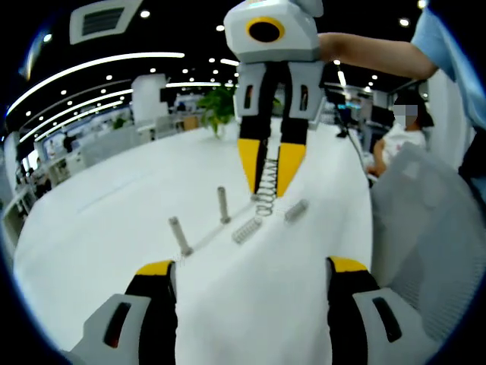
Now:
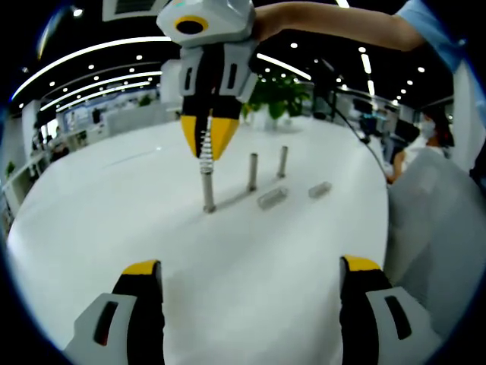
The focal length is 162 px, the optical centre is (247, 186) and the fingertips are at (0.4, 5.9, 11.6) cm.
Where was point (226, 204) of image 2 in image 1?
[202, 243]
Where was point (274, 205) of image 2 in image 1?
[250, 238]
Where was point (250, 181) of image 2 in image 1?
[222, 216]
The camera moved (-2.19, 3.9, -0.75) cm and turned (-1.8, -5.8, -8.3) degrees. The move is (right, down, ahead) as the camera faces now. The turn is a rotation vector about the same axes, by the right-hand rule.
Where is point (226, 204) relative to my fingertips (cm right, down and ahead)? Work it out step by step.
Same point in image 1: (202, 243)
Lens distortion: too large to triangulate
Depth by eye ≈ 22.1 cm
Right of the camera = (x - centre x) × depth / focal length = (226 - 247) × 22.1 / 162 = -2.9 cm
Down from the camera = (y - centre y) × depth / focal length = (204 - 186) × 22.1 / 162 = 2.5 cm
From the fingertips = (right, down, depth) - fingertips = (-2.9, 2.5, 22.1) - (0.4, 5.9, 11.6) = (-3.3, -3.4, 10.5) cm
Between the fingers? no
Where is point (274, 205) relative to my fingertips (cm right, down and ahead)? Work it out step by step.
Same point in image 1: (250, 238)
Lens distortion: small
With the camera's turn undone = (250, 238) rotated by (1.8, 5.8, 8.3) degrees = (259, 234)
Shift in y = 234 - 205 = 29 px
Pixels from centre = 234 - 186 = 48 px
Depth = (focal length × move down - pixels from centre × move ahead) / shift = (162 × 3.9 - 48 × (-0.75)) / 29 = (631.8 - (-36)) / 29 = 667.8 / 29 = 23.0 cm
Right of the camera = (x - centre x) × depth / focal length = (274 - 247) × 23.0 / 162 = 3.8 cm
Down from the camera = (y - centre y) × depth / focal length = (205 - 186) × 23.0 / 162 = 2.7 cm
From the fingertips = (right, down, depth) - fingertips = (3.8, 2.7, 23.0) - (0.4, 5.9, 11.6) = (3.4, -3.2, 11.4) cm
Between the fingers? no
